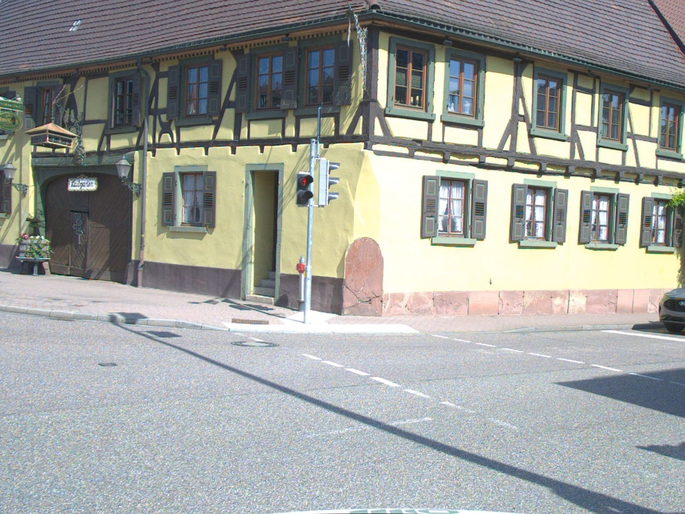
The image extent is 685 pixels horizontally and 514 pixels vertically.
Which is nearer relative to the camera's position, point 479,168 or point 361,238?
point 361,238

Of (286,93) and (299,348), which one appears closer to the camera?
(299,348)

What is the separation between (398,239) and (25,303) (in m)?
8.01

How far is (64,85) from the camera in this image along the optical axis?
23.3m

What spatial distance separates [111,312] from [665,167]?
15.7m

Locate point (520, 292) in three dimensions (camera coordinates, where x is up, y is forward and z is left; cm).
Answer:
(-88, 1786, -465)

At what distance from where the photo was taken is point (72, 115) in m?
21.6

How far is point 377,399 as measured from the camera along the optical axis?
7180 millimetres

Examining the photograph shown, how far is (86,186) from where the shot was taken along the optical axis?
69.8 feet

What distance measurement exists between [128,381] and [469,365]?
15.4 feet

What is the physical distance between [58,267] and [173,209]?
6.24 m

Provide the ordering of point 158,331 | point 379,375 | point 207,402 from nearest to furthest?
point 207,402, point 379,375, point 158,331

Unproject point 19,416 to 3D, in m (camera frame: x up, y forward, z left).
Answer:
(-1.28, 5.93, 2.72)

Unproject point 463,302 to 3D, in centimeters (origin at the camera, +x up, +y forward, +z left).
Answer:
(-106, 1673, -294)

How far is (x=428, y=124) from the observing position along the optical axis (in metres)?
16.0

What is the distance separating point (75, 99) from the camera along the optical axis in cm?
2319

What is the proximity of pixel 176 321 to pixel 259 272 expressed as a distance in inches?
179

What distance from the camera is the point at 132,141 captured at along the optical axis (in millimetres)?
19984

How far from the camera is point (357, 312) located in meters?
16.4

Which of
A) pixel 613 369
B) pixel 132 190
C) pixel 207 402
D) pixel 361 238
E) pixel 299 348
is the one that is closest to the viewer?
pixel 207 402

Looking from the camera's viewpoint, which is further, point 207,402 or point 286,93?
point 286,93

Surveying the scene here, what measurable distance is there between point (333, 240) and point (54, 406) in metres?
10.1

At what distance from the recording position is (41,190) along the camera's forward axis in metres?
22.8
